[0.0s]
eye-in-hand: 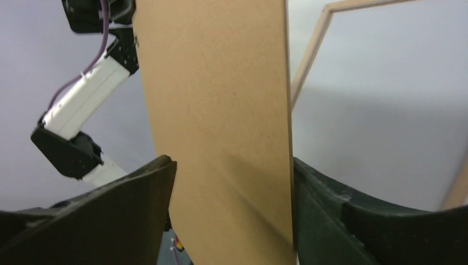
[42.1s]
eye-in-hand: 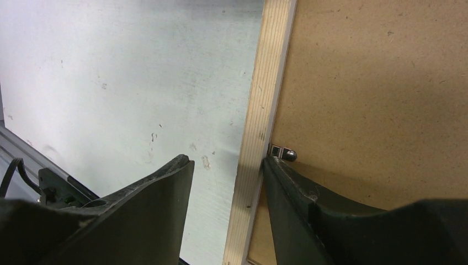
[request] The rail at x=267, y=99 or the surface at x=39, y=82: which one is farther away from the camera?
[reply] surface at x=39, y=82
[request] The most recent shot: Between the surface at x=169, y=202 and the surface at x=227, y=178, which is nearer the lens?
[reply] surface at x=169, y=202
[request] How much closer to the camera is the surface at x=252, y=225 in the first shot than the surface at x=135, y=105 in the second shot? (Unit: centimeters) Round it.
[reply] 7
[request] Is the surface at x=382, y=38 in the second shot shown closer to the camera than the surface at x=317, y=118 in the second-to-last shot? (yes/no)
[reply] yes
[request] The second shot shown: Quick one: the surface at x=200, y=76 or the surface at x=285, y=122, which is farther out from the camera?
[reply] surface at x=200, y=76
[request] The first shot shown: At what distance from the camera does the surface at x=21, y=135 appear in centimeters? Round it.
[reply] 68
